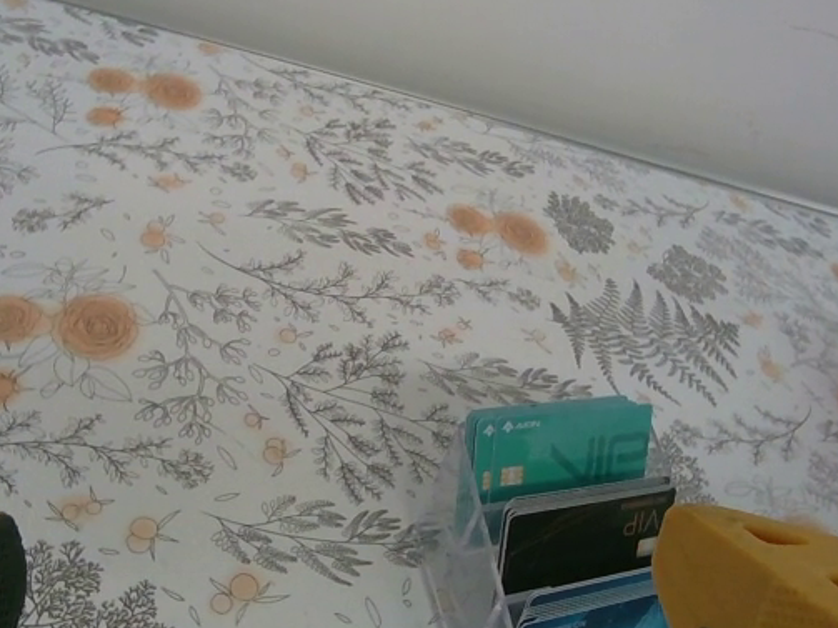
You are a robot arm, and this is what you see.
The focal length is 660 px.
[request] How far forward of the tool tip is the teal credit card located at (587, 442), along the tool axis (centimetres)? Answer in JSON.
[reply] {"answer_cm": 16.3}
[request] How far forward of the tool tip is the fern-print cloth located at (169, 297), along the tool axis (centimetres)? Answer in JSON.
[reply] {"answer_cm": 24.4}
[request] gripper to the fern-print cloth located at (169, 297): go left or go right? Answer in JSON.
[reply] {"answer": "left"}
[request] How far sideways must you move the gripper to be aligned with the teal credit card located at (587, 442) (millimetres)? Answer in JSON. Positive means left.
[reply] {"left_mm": -112}
